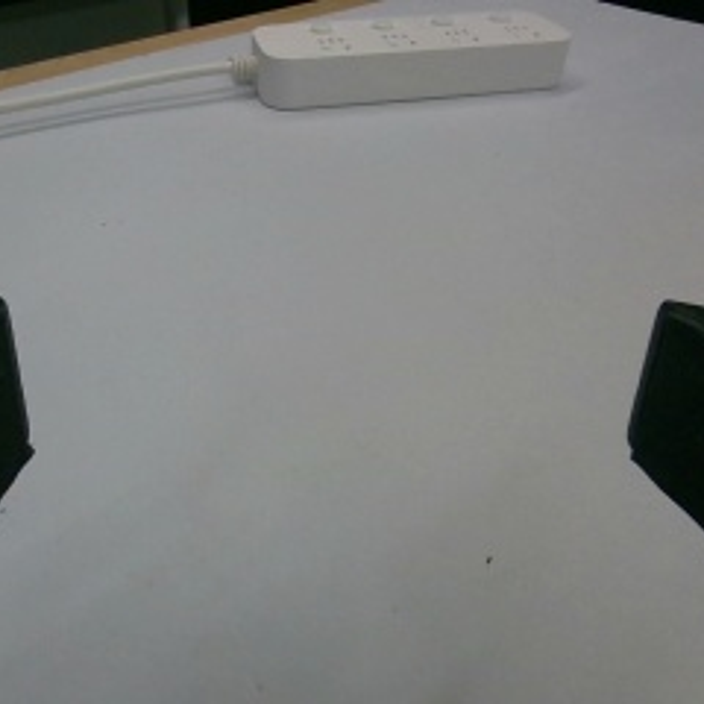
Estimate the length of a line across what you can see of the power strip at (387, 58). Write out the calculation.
Actual span ≈ 19.6 cm
Edges: (260, 68), (568, 45)
Span in pixels = √((568 - 260)² + (68 - 45)²) = 309 px
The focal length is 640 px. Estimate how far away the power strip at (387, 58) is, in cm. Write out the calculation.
Depth = focal length · actual span / span in pixels = 640 · 19.6 / 309 = 40.6 cm
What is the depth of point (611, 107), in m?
0.402
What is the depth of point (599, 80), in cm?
43.7
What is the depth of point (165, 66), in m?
0.449
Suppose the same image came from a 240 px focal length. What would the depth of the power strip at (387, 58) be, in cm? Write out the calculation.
Depth = focal length · actual span / span in pixels = 240 · 19.6 / 309 = 15.2 cm
